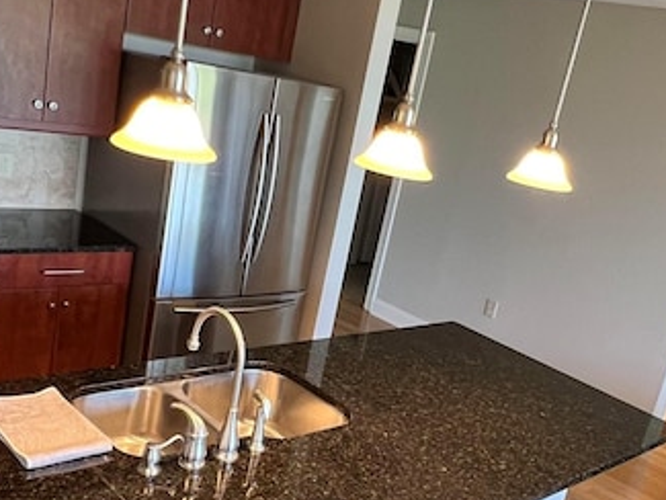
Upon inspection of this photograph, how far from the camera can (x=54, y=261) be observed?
123 inches

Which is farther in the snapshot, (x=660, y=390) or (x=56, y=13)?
(x=660, y=390)

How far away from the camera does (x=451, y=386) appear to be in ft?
7.91

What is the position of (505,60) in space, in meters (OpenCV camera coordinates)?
(1.10, -1.20, 4.94)

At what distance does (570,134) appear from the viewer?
182 inches

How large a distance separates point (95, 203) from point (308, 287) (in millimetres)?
1091

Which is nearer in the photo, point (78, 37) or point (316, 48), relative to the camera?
point (78, 37)

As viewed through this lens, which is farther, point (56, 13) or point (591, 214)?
point (591, 214)

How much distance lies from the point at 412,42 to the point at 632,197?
2.20 metres

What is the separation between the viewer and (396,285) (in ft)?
18.5

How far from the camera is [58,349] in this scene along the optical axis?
3.24 m

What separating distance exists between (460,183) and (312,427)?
331cm

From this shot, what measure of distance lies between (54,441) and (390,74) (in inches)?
216

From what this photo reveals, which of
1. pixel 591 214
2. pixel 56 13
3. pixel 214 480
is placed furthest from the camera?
pixel 591 214

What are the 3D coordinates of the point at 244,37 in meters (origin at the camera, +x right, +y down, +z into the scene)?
(-0.41, -0.98, 3.67)

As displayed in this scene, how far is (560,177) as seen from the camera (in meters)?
2.06

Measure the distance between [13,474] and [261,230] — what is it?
6.86ft

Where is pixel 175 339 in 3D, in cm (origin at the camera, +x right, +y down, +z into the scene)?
(-70, 40, 341)

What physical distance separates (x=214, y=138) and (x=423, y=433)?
171 centimetres

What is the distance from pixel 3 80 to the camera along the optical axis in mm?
3002

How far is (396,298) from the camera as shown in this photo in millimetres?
5658

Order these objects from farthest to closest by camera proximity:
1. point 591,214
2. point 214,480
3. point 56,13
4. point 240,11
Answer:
1. point 591,214
2. point 240,11
3. point 56,13
4. point 214,480

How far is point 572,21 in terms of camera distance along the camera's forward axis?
15.0ft
